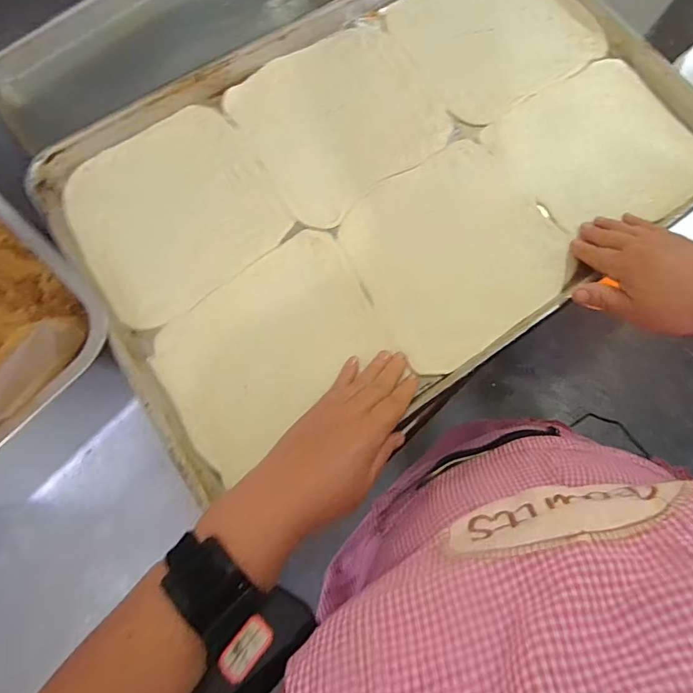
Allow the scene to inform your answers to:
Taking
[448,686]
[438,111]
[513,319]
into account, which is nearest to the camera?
[448,686]

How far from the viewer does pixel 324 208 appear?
45.5cm

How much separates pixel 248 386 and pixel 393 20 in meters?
0.426

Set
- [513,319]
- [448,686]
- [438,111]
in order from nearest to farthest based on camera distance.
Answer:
[448,686]
[513,319]
[438,111]

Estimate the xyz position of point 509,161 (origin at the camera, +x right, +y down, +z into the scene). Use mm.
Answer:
(168, -191, 445)

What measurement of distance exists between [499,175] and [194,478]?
0.389 meters

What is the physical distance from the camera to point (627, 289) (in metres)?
0.344

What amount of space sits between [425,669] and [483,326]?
0.285 m

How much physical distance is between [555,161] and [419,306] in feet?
0.696

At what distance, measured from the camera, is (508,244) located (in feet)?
1.432

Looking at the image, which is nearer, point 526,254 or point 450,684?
point 450,684

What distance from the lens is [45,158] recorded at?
1.582ft

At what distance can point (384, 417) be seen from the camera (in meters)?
0.357

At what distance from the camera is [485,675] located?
19.4cm

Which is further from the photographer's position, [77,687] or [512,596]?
[77,687]

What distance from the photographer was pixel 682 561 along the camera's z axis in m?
0.185

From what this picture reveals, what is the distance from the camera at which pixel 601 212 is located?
0.428m

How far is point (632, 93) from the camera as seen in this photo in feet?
1.476

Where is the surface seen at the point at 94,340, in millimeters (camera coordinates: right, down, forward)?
(-202, -9, 421)

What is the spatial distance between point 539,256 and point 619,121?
0.187 meters

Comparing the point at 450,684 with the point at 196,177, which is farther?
the point at 196,177

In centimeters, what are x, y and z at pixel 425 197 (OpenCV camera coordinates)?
(8.3, -15.2, 45.4)

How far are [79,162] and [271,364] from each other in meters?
0.287
